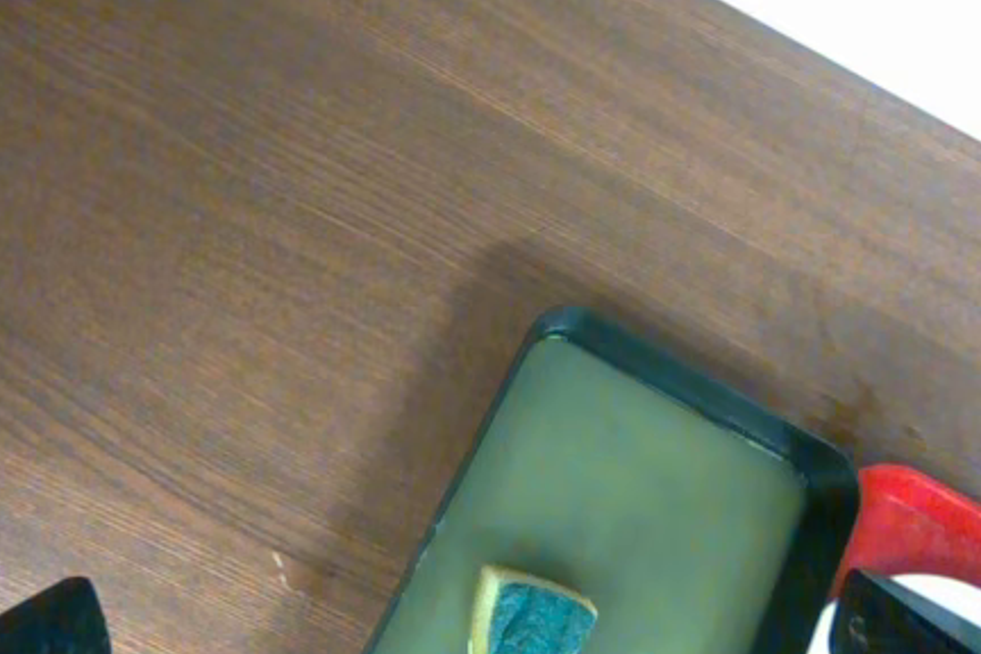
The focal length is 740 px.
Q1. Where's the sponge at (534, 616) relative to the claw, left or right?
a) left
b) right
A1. b)

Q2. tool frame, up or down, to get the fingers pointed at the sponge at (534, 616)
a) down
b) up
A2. a)

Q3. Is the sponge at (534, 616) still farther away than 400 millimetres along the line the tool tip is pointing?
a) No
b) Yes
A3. a)

